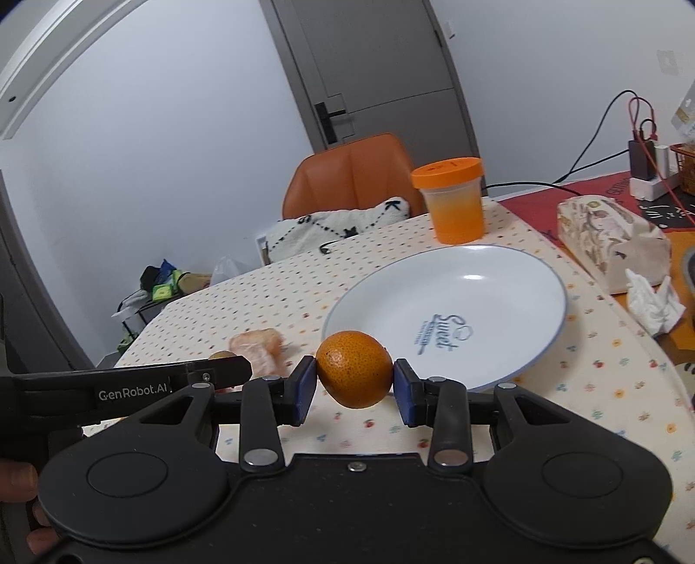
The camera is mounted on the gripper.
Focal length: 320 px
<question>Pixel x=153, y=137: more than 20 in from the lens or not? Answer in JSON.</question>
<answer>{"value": true}</answer>
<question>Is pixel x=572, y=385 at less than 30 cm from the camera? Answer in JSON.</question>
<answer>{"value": true}</answer>
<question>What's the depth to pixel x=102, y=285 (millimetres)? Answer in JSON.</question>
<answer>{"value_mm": 1898}</answer>
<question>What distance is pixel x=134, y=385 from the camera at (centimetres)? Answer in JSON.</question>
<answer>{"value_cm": 10.5}</answer>
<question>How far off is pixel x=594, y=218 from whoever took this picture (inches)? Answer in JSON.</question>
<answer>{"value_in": 9.8}</answer>
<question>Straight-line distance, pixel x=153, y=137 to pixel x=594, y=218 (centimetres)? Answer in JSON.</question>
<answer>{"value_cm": 208.3}</answer>
